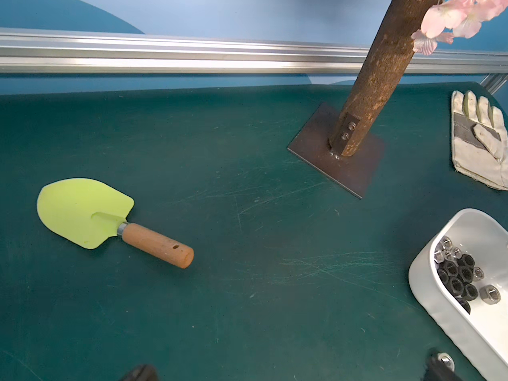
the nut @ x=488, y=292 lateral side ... right
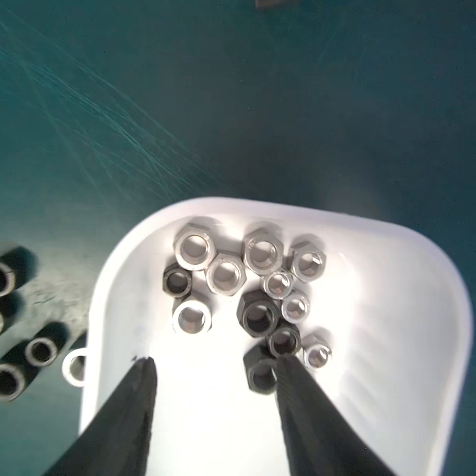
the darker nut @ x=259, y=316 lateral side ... right
